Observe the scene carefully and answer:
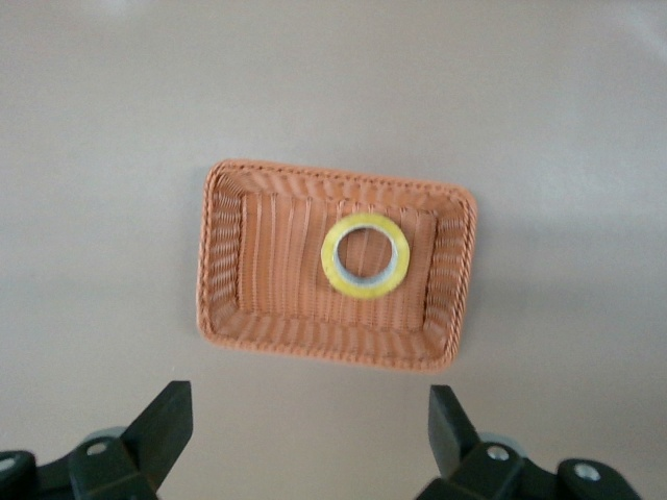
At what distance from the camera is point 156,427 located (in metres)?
0.122

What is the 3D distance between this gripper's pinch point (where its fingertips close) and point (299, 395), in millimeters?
468

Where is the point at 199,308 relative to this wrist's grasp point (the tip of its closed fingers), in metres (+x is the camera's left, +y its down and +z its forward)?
(0.169, 0.009, 0.364)

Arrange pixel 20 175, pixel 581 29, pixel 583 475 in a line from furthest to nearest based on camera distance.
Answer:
pixel 20 175, pixel 581 29, pixel 583 475

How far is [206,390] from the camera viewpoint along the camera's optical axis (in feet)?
1.999

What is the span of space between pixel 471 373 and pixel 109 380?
21.49 inches

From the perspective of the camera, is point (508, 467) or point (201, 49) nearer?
point (508, 467)

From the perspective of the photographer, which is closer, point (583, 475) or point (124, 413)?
point (583, 475)

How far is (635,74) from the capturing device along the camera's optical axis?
533 millimetres

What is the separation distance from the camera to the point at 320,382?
1.975 feet

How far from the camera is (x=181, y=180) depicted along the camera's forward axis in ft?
1.871

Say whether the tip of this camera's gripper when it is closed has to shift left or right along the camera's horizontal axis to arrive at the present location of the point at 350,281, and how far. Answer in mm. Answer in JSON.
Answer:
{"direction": "right", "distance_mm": 29}

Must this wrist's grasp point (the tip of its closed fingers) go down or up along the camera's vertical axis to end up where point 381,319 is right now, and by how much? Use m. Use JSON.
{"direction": "down", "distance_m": 0.031}

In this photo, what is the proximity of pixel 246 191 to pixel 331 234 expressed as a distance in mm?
136

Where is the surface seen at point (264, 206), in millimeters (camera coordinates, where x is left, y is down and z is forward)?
(102, -67, 567)

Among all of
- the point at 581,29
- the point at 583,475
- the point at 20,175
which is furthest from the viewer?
the point at 20,175

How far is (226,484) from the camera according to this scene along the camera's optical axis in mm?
628

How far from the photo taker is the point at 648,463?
59.9 centimetres

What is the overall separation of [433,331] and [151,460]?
1.587ft

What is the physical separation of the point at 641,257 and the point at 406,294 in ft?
1.090

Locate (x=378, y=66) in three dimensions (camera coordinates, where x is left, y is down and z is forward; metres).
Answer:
(-0.057, -0.254, 0.542)

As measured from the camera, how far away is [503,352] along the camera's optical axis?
58.7cm

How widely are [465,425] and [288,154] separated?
1.616 feet

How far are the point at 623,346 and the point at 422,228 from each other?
340 mm

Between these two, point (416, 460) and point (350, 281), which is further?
point (416, 460)

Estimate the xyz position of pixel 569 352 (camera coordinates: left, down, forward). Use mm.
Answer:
(-339, 143, 583)

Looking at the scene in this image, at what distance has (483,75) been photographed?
1.770 ft
